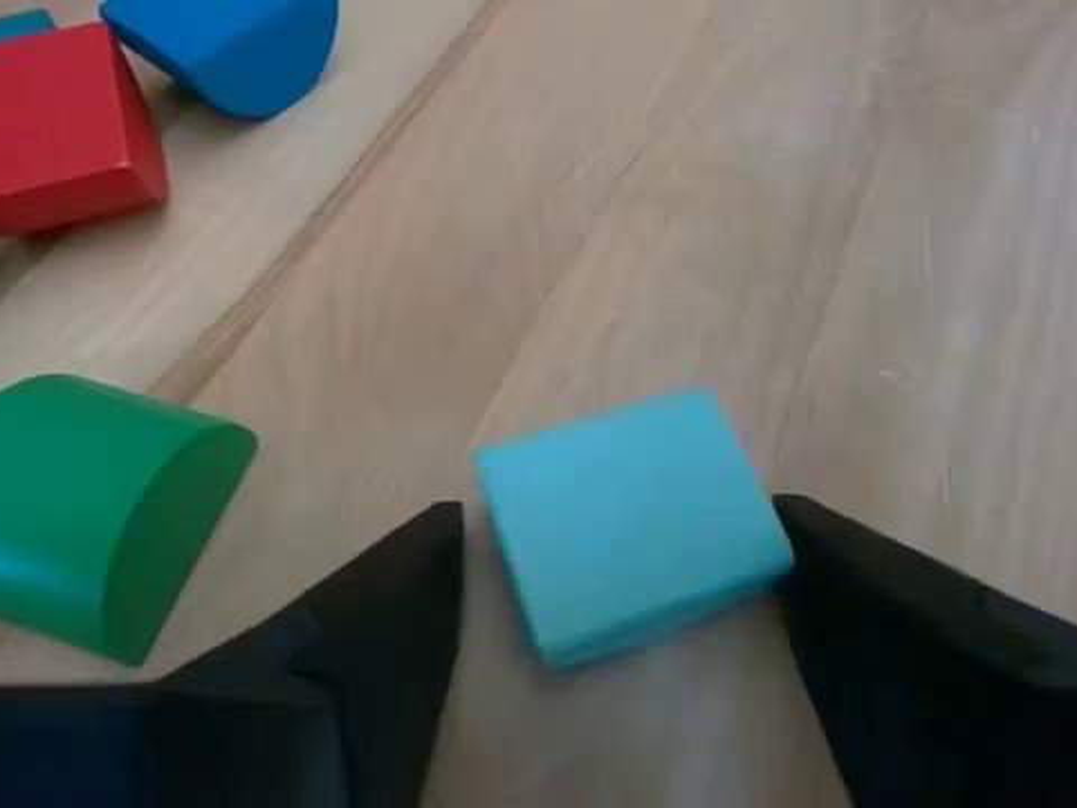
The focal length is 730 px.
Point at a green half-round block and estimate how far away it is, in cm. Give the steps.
Pixel: (72, 512)
Endpoints: (30, 628), (119, 388)
Size in pixels = sqrt((119 - 30)^2 + (628 - 388)^2) = 256 px
Physical size: about 3.5 cm
Distance = focal length * physical size / size in pixels = 730 * 3.5 / 256 = 10.0 cm
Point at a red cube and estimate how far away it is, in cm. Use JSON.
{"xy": [50, 129], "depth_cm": 12.8}
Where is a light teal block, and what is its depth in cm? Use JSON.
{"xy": [629, 524], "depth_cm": 9.7}
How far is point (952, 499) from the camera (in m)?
0.117
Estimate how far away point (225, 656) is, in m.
0.063
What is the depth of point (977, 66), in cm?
16.8
